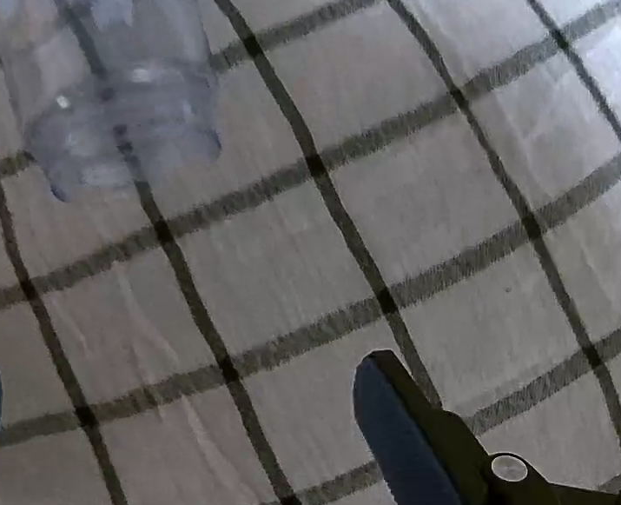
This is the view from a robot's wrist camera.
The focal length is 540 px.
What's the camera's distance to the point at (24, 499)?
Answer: I'd estimate 17.0 cm.
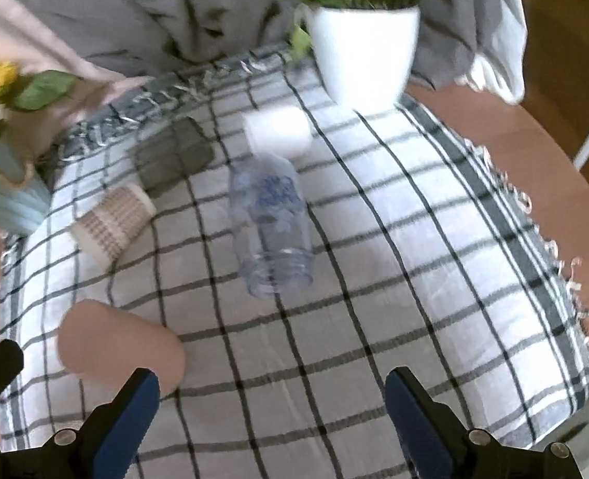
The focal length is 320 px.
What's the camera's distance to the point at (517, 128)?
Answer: I'd estimate 37.9 cm.
